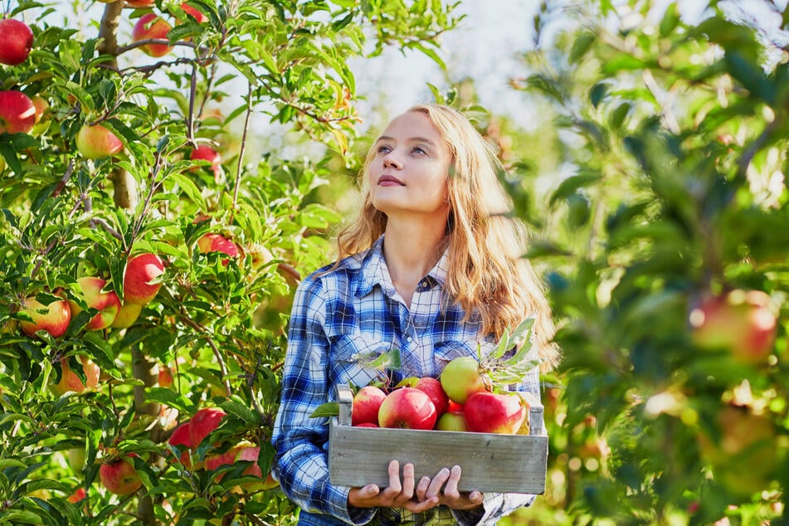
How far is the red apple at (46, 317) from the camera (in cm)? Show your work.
Edge pixels: (21, 321), (70, 321)
Actual span ~ 10.5 cm
Apparent span = 70 - 21 = 49 px
Focal length ~ 890 px
Depth = focal length * actual span / apparent span = 890 * 10.5 / 49 = 190.7 cm
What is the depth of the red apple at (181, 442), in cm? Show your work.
Edge pixels: (186, 422), (187, 468)
Actual span ~ 11.3 cm
Apparent span = sqrt((187 - 186)**2 + (468 - 422)**2) = 46 px
Depth = focal length * actual span / apparent span = 890 * 11.3 / 46 = 218.6 cm
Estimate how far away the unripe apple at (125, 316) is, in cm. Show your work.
Edge pixels: (134, 303), (120, 329)
Actual span ~ 6.9 cm
Apparent span = sqrt((134 - 120)**2 + (329 - 303)**2) = 30 px
Depth = focal length * actual span / apparent span = 890 * 6.9 / 30 = 204.7 cm
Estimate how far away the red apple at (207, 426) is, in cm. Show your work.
Edge pixels: (192, 446), (225, 413)
Actual span ~ 10.6 cm
Apparent span = sqrt((225 - 192)**2 + (446 - 413)**2) = 47 px
Depth = focal length * actual span / apparent span = 890 * 10.6 / 47 = 200.7 cm
